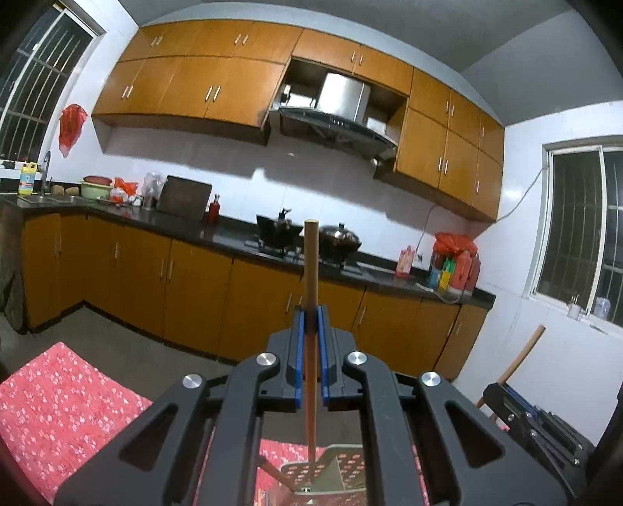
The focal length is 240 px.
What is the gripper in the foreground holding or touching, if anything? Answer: A slender wooden stick
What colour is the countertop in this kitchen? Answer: The countertop is black.
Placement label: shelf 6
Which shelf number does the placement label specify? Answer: Shelf 6
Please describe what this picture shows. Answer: The picture shows a kitchen with wooden cabinets, a dark countertop and a range hood above a stove, viewed from behind a black gripper with a wooden stick between its jaws, above a red patterned cloth and a perforated basket.
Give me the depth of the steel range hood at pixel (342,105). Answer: 1.4 m.
